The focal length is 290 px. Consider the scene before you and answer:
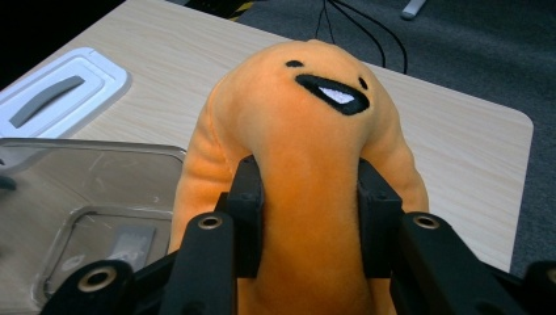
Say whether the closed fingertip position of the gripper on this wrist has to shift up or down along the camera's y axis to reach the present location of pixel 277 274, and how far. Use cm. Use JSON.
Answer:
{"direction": "down", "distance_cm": 2.7}

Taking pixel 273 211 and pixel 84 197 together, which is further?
pixel 84 197

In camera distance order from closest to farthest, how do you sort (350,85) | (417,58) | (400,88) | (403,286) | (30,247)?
(403,286)
(350,85)
(30,247)
(400,88)
(417,58)

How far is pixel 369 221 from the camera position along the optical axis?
0.076m

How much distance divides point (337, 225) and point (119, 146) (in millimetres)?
248

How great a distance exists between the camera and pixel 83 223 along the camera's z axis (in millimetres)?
367

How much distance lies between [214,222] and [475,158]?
0.417 metres

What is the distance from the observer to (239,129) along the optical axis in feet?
0.321

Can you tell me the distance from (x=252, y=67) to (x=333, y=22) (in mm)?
1654

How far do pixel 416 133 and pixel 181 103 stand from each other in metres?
0.363

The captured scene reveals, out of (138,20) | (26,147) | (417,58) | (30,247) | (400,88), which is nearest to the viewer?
(26,147)

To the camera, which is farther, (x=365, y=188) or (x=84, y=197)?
(x=84, y=197)

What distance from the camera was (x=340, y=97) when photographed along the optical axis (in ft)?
0.287

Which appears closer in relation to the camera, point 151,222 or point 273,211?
point 273,211

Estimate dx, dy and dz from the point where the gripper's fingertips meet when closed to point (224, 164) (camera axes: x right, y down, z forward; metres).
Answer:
(-0.031, -0.003, 0.005)

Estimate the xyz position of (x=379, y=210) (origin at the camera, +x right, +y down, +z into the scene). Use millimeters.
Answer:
(27, 14, 75)

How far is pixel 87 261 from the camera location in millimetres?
343

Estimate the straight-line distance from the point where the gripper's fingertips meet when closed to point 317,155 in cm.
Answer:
3.3

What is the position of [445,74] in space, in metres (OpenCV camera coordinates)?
(0.778, -0.385, 1.314)

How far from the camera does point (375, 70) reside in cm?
47.5

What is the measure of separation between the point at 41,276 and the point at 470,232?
0.509m

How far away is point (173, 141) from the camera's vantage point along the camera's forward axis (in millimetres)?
425

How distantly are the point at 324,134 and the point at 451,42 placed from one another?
168.9 cm

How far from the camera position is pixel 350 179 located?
82 millimetres

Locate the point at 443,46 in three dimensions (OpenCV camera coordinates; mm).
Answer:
(828, -550, 1408)

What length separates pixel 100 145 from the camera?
265mm

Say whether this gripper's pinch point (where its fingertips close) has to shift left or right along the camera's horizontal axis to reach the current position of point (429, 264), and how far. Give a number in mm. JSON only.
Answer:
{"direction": "right", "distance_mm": 22}
